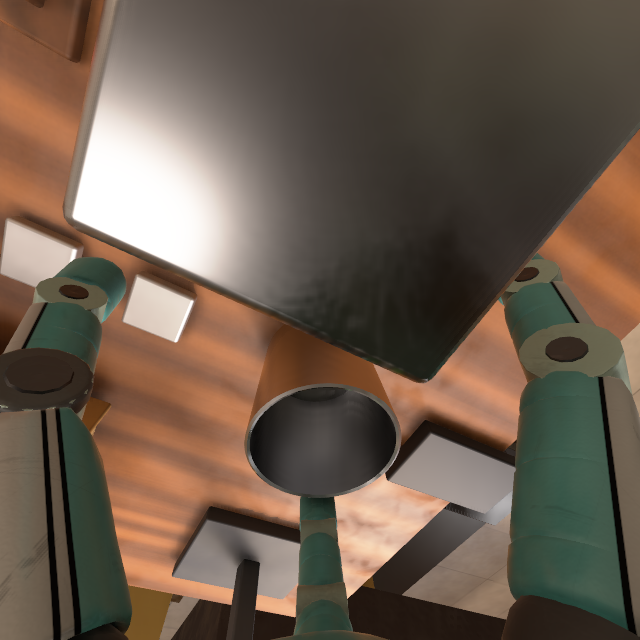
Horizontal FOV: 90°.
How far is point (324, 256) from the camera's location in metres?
0.04

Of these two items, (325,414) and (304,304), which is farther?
(325,414)

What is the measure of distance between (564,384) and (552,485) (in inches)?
0.80

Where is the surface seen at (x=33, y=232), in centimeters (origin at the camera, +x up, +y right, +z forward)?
(4.2, -13.8, 15.5)

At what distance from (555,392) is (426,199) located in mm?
51

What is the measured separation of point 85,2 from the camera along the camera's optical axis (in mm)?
122

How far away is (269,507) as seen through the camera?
10.51 inches

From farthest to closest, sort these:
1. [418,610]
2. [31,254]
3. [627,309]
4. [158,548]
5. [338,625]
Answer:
[418,610] → [158,548] → [627,309] → [31,254] → [338,625]

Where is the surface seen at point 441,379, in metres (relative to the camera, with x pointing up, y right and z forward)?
(-0.040, 0.082, 0.218)

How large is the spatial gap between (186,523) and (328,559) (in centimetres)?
20.0

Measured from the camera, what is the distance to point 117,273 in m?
0.11

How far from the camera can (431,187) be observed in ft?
0.11

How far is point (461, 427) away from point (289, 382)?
0.554 ft

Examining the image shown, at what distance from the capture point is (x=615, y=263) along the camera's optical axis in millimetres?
187

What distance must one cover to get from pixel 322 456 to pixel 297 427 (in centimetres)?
2.3

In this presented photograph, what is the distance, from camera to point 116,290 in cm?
10.5

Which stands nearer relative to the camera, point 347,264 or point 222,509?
point 347,264

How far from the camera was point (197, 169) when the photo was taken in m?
0.03

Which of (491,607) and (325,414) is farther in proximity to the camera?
(491,607)

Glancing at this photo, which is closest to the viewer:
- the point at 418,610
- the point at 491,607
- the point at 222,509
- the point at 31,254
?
the point at 31,254

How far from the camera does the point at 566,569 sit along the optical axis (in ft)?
0.14

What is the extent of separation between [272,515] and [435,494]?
0.14 metres

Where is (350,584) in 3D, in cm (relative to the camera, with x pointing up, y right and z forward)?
(-27.0, 3.1, 32.8)
